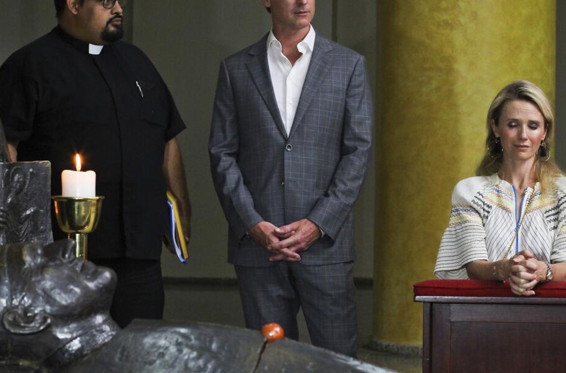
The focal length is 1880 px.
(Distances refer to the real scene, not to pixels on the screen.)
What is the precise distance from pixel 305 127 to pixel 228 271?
435 inches

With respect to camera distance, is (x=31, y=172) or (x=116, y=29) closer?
(x=31, y=172)

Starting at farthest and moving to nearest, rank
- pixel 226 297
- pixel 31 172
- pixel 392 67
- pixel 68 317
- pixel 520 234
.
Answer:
pixel 226 297 → pixel 392 67 → pixel 520 234 → pixel 31 172 → pixel 68 317

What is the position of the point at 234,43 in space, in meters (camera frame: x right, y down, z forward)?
(-0.46, -1.34, 17.56)

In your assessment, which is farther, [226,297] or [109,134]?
[226,297]

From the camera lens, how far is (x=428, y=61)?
10458mm

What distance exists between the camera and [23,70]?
22.0 feet

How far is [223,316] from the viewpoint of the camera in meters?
13.9

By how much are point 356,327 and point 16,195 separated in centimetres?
339

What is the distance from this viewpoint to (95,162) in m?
6.69

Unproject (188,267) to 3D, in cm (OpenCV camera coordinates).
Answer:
(-90, 78, 1801)

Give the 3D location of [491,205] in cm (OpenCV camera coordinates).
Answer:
(68, 6, 613)

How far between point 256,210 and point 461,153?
3.56m

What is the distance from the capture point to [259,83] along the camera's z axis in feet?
23.5

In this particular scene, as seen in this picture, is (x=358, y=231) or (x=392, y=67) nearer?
(x=392, y=67)

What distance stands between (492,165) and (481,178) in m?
0.12

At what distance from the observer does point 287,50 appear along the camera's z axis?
23.9ft

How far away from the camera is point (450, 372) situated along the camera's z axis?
5.31m

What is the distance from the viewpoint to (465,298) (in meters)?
5.24

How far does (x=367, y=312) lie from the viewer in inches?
583

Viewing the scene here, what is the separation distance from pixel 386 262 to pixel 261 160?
3.97 m

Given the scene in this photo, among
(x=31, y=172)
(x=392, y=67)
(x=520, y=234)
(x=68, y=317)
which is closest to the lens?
(x=68, y=317)

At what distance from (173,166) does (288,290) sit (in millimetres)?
761
